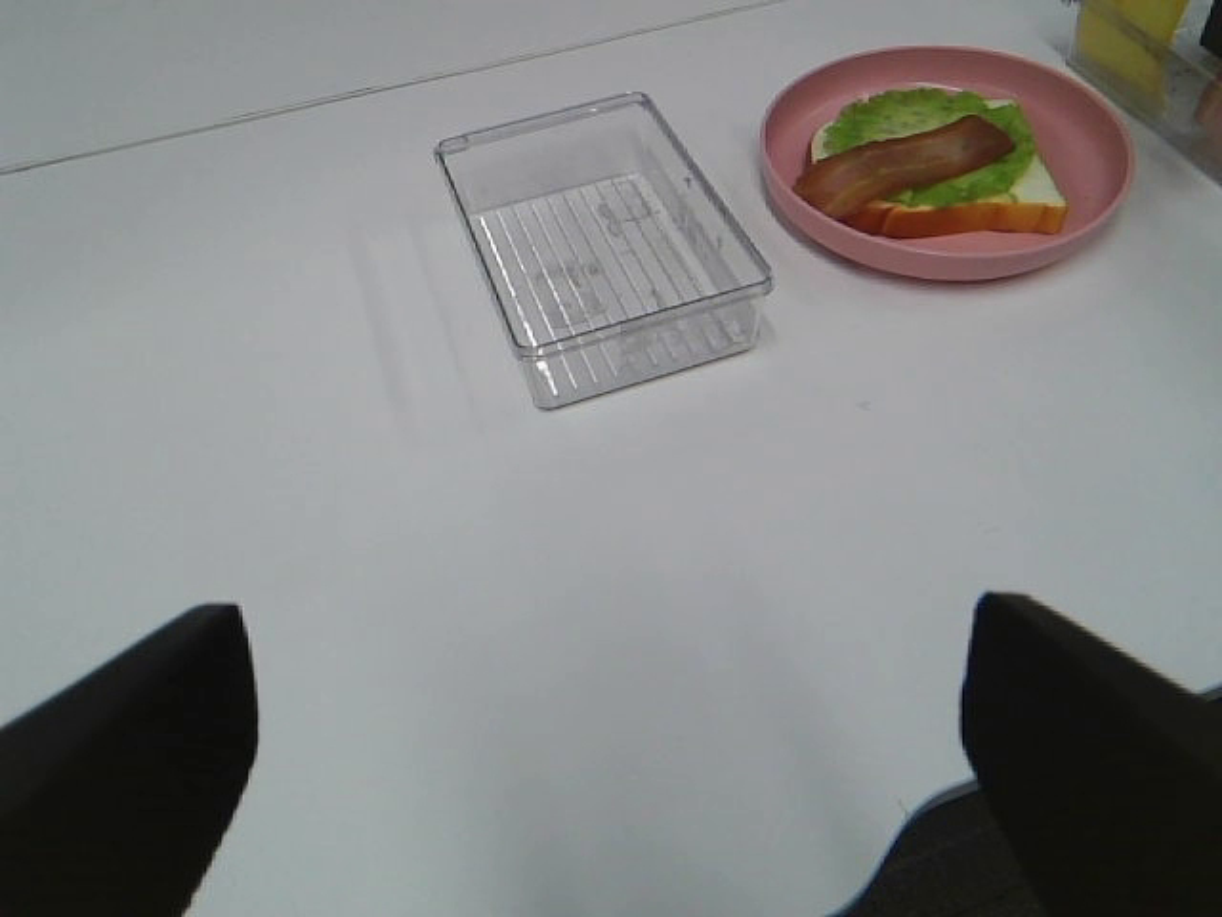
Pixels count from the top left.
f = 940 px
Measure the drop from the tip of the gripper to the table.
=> about 244 mm
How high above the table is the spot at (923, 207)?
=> about 24 mm
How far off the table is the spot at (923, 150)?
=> about 36 mm
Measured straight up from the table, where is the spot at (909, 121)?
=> about 29 mm
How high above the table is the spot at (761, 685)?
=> about 0 mm
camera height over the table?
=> about 356 mm
